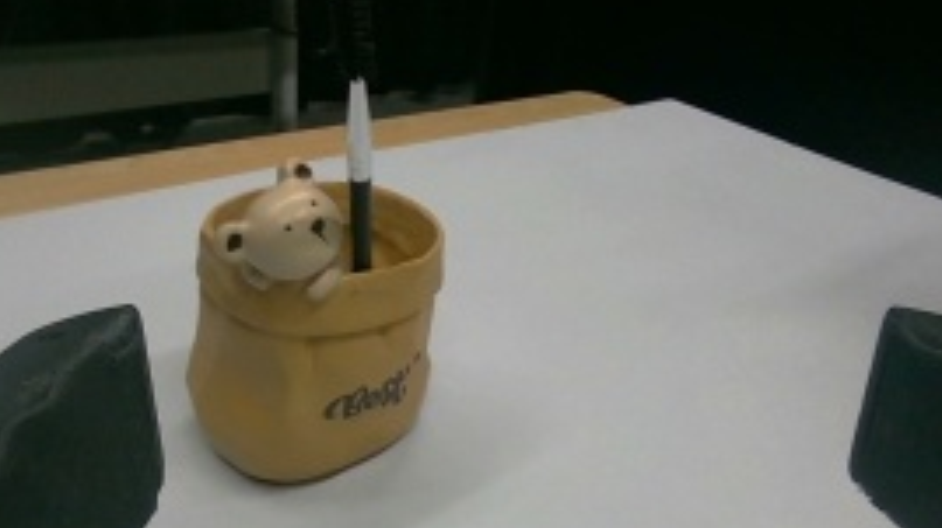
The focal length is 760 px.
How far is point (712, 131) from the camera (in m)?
0.66
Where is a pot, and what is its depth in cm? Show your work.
Location: (313, 361)
Endpoints: (202, 323), (425, 344)
Size in the image = √((425 - 202)² + (344 - 323)²) = 224 px
True size ≈ 7.1 cm
Depth = focal length · true size / size in the image = 760 · 7.1 / 224 = 24.1 cm
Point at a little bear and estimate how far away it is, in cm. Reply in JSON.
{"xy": [285, 243], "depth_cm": 19.7}
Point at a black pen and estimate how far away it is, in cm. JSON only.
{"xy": [358, 169], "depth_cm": 21.1}
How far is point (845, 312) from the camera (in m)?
0.41
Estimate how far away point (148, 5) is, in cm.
183.8
